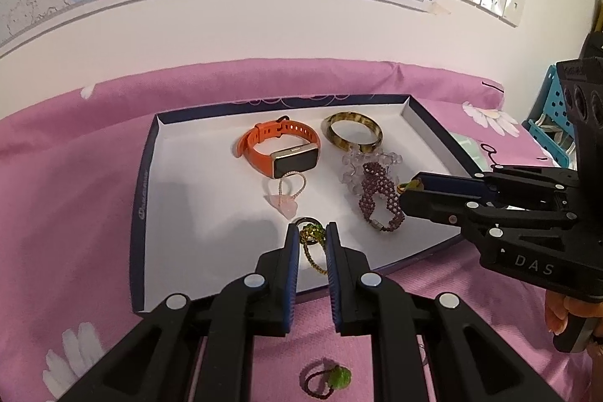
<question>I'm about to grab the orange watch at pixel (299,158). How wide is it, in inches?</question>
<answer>About 2.7in</answer>
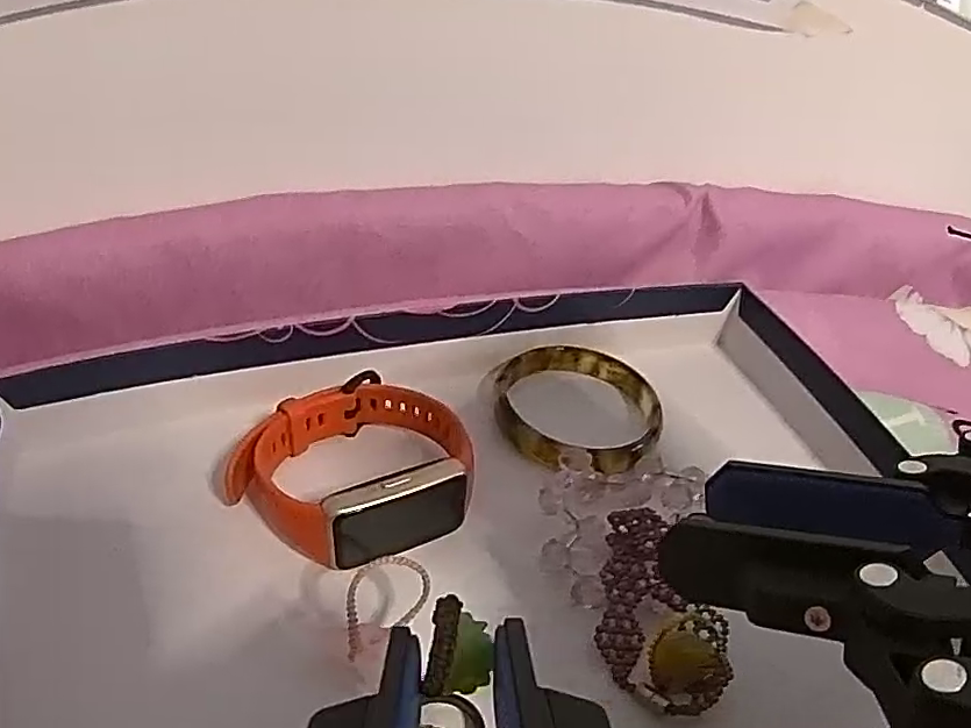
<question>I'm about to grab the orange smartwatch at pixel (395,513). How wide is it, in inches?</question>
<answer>About 2.6in</answer>
